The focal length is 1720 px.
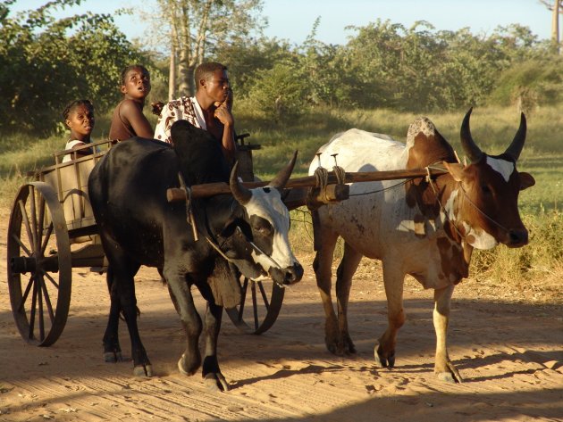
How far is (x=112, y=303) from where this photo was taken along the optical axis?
39.2ft

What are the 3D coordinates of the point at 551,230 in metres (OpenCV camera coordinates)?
(2.84, 0.21, 18.05)

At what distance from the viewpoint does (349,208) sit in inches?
484

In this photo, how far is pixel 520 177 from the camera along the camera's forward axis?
415 inches

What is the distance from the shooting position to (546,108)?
65187 mm

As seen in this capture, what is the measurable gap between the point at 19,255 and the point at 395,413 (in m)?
4.73

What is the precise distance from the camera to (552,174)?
124 feet

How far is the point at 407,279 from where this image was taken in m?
18.8

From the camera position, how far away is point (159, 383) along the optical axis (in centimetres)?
1029

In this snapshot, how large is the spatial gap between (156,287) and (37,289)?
498cm

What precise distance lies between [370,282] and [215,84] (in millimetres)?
7200

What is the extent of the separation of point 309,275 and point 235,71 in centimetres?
4274

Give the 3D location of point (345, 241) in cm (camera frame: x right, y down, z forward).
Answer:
(48, 23, 1303)

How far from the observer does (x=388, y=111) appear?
6456 cm

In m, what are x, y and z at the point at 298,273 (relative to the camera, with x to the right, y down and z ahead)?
(0.09, 0.33, 9.16)

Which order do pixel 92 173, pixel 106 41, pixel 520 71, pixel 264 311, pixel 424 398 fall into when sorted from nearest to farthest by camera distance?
pixel 424 398, pixel 92 173, pixel 264 311, pixel 106 41, pixel 520 71

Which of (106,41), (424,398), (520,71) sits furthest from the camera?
(520,71)

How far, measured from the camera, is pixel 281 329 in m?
13.6

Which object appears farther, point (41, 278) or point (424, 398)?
point (41, 278)

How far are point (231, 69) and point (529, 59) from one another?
77.9ft

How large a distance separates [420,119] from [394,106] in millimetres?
59975

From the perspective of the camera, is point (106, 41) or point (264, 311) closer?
point (264, 311)

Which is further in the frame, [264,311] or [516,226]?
[264,311]
